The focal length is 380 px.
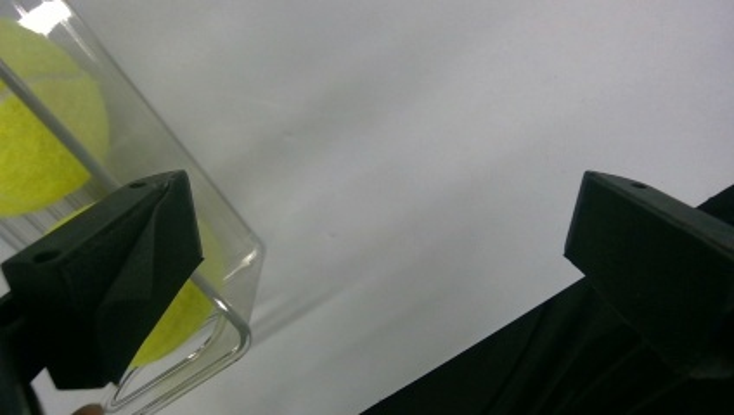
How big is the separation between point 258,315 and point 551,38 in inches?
8.31

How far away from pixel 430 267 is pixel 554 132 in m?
0.10

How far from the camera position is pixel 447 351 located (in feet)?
0.77

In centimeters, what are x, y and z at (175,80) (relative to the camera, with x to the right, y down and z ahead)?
(-8.6, -5.7, 16.7)

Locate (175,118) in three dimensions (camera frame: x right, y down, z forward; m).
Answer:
(-0.088, -0.041, 0.172)

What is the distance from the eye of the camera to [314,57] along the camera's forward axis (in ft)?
0.57

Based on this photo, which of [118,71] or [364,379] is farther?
[364,379]

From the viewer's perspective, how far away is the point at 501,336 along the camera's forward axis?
279mm

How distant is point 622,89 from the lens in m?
0.20

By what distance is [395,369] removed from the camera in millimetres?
233

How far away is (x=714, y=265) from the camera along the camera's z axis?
0.197 feet

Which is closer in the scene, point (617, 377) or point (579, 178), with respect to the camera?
point (579, 178)

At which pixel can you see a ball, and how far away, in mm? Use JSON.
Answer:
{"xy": [44, 130], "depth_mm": 112}

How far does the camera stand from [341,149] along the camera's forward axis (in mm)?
188

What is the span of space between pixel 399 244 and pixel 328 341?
0.236ft

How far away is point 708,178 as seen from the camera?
226 mm

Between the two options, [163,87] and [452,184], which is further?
[452,184]

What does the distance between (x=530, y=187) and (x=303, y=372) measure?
0.559 ft
